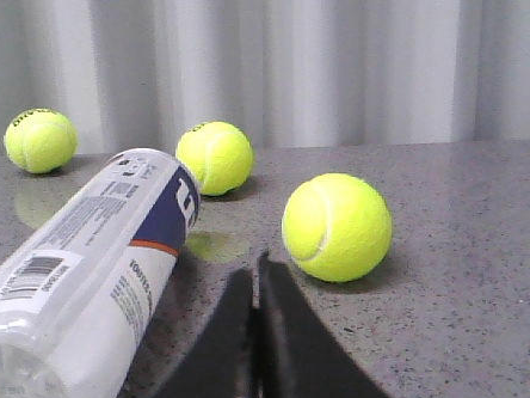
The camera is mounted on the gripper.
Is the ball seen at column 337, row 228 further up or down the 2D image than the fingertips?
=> Up
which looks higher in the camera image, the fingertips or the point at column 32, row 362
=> The fingertips
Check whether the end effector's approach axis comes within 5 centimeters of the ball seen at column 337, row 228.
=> No
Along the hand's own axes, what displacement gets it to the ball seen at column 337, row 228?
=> 4.6 centimeters right, 8.9 centimeters down, 20.0 centimeters forward
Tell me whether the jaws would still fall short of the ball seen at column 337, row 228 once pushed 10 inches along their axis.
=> No
